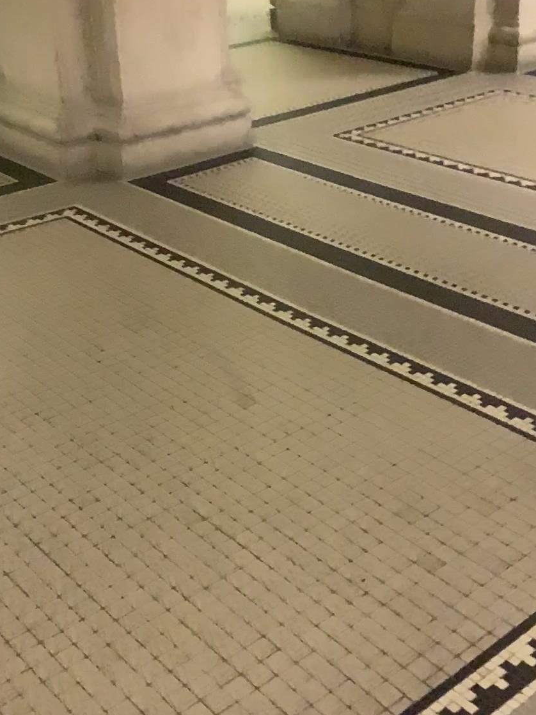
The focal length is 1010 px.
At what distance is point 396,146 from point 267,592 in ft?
9.80

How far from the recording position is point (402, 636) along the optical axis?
1.83m

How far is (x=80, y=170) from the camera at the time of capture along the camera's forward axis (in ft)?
14.2

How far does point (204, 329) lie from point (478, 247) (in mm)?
1063

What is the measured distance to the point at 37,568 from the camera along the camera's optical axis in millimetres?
2033

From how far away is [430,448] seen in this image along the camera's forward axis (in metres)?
2.38

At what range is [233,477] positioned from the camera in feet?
7.55

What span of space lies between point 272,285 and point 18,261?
3.02 ft

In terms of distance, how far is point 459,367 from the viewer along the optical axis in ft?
8.93

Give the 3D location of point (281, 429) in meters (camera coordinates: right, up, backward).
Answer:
(0.03, -0.18, -2.48)

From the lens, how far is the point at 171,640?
6.03 ft

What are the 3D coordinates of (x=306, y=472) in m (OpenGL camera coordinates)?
(0.09, -0.26, -2.31)

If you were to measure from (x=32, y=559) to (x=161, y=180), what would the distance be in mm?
2464

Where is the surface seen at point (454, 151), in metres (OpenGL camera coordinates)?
(0.81, 0.90, -4.43)

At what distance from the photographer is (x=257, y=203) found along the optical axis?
394 cm

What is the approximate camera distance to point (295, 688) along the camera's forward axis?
1.72m
